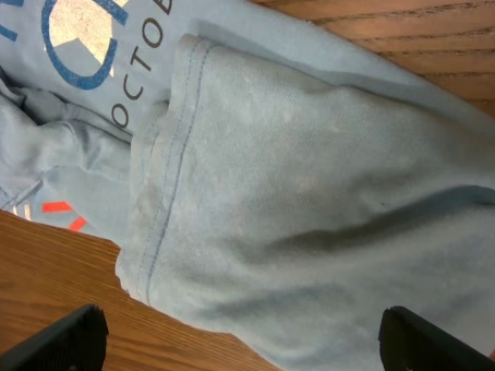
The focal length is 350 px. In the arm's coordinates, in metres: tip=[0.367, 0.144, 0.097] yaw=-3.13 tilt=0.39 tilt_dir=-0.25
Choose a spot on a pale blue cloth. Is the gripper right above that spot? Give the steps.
Pale blue cloth: at (312, 195)
Spot straight below the gripper: (313, 205)
Gap right in the image ≈ -0.001 m
Gap up in the image ≈ 0.004 m
Image right, in the arm's axes = (cos(yaw), sin(yaw)) = (cos(-3.13), sin(-3.13)) = (-1.000, -0.012)
Image up, in the arm's axes = (-sin(yaw), cos(yaw)) = (0.012, -1.000)
Move = gap right * image right + gap up * image up = -0.001 * (-1.000, -0.012) + 0.004 * (0.012, -1.000) = (0.001, -0.004) m
Goal = tip + move = (0.367, 0.144) + (0.001, -0.004) = (0.368, 0.140) m
Length of the move = sqrt(0.001^2 + (-0.004)^2) = 0.004 m
Lined up (within 0.02 m)? 0.004 < 0.02, so yes
